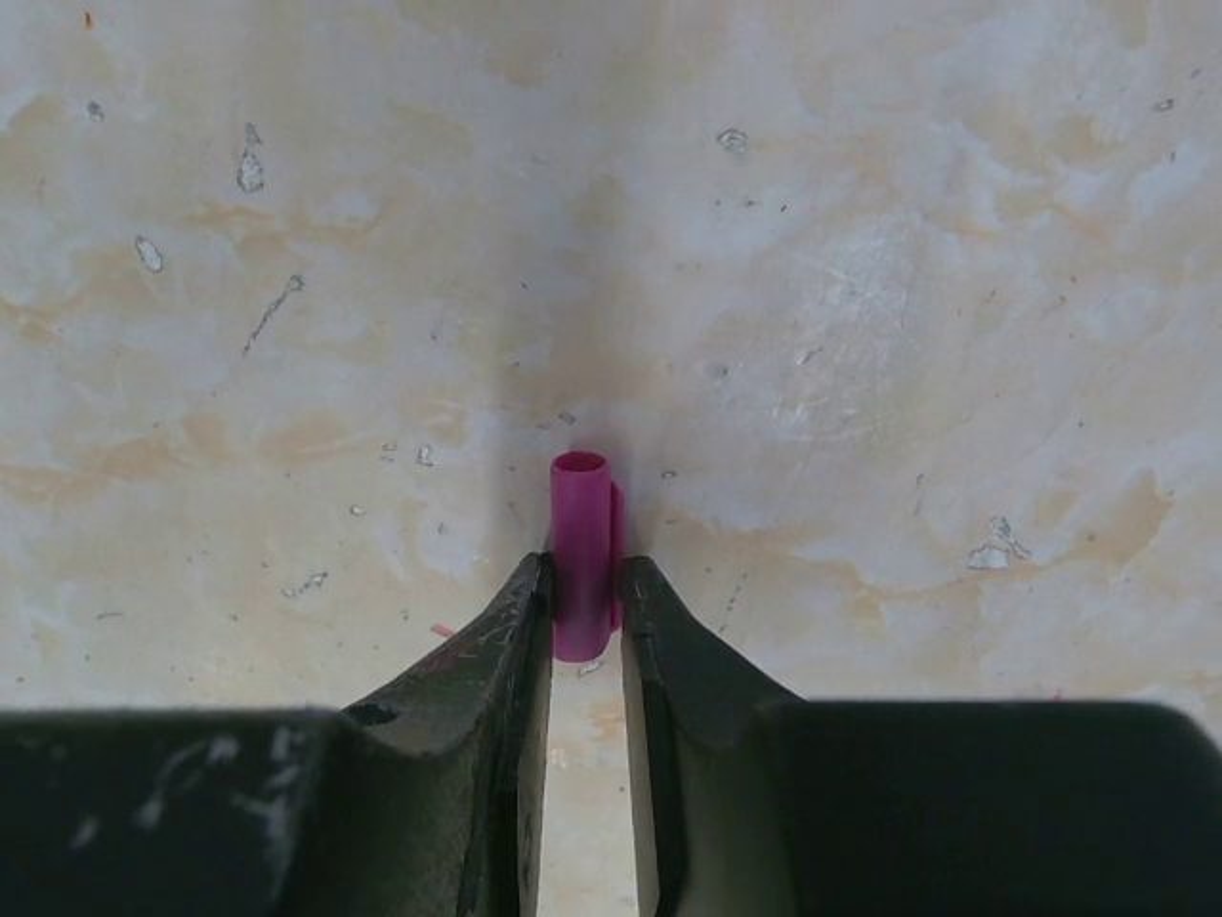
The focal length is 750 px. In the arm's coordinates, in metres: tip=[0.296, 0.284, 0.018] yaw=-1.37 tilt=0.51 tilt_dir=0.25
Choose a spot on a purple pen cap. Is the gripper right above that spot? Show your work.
Purple pen cap: at (587, 501)
Where the gripper would land: (592, 566)
Error right in the image ≈ -0.002 m
Error up in the image ≈ 0.018 m
Image right, in the arm's axes = (cos(yaw), sin(yaw)) = (cos(-1.37), sin(-1.37)) = (0.199, -0.980)
Image up, in the arm's axes = (-sin(yaw), cos(yaw)) = (0.980, 0.199)
Move = error right × image right + error up × image up = -0.002 × (0.199, -0.980) + 0.018 × (0.980, 0.199) = (0.017, 0.006) m
Goal = tip + move = (0.296, 0.284) + (0.017, 0.006) = (0.313, 0.290) m
Length of the move = √(0.017² + 0.006²) = 0.018 m
Lined up (within 0.02 m)? 0.018 < 0.02, so yes
